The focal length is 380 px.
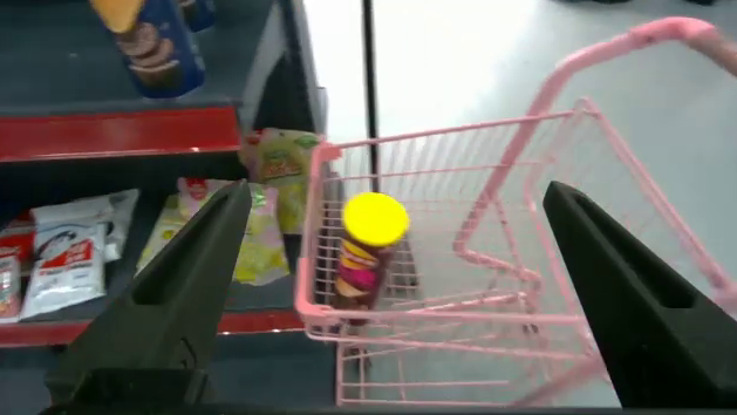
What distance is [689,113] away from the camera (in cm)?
203.5

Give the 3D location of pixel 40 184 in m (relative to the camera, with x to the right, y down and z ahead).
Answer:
(-0.717, -0.050, 0.837)

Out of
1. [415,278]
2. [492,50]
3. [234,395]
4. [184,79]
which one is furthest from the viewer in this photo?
[492,50]

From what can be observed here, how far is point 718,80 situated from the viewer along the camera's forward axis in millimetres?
2203

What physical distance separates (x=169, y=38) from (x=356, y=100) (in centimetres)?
170.0

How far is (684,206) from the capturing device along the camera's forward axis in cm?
163.8

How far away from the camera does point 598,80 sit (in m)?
2.249

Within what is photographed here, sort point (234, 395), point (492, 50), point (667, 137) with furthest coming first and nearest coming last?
point (492, 50), point (667, 137), point (234, 395)

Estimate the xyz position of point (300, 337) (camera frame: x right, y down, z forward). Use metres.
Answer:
(-0.186, 0.355, 1.054)

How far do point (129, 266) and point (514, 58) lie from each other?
2.415 metres

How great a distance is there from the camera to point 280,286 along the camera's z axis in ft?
2.332

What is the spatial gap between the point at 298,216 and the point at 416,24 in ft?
7.721

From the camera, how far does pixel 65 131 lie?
0.369 meters

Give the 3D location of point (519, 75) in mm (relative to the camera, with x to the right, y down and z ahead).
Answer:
(897, -782, 2290)

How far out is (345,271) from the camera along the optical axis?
0.466 meters

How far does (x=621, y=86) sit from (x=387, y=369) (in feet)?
7.004

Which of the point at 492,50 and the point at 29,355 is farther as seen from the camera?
the point at 492,50

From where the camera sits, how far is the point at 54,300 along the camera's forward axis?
0.694 meters

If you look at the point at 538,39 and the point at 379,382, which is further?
the point at 538,39

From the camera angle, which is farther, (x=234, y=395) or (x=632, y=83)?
(x=632, y=83)

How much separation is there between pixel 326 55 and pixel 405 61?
0.488 meters

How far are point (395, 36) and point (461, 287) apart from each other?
1.862 meters

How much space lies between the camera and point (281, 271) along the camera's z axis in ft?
2.340
